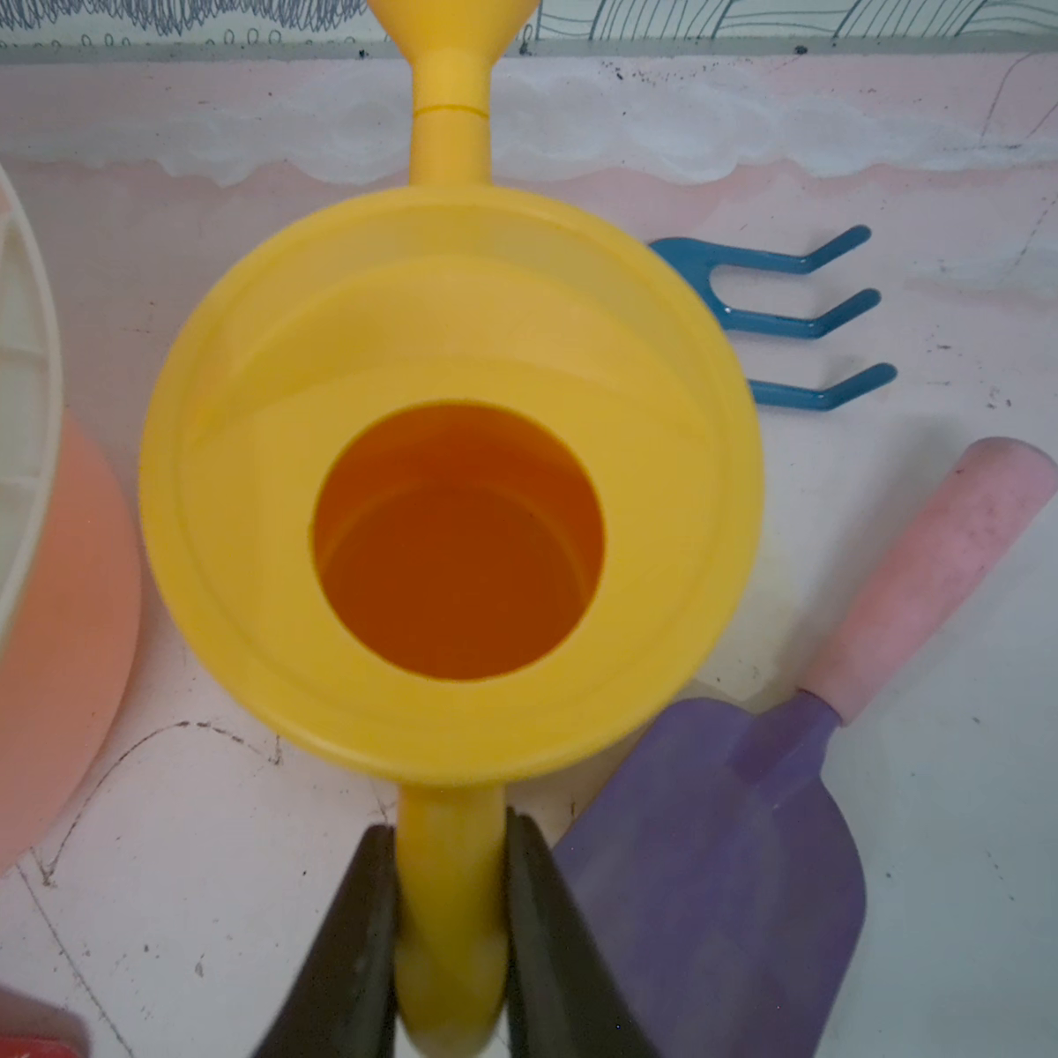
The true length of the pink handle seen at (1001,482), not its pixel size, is 9.9 cm.
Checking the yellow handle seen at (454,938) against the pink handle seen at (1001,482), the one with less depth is the yellow handle.
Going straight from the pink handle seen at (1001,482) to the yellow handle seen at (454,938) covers 20.9 cm.
